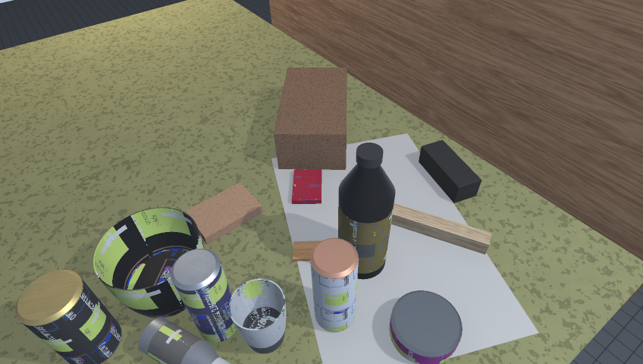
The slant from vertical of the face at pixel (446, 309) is 90°.
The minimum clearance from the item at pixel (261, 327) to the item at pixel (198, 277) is 6 mm.
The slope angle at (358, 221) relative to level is 90°.
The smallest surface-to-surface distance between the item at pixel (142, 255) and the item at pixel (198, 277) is 13 mm.
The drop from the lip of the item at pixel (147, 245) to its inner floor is 84 mm.
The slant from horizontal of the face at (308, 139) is 90°.
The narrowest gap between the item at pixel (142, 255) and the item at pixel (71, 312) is 13 mm.
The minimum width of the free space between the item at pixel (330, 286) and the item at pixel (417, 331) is 45 mm.
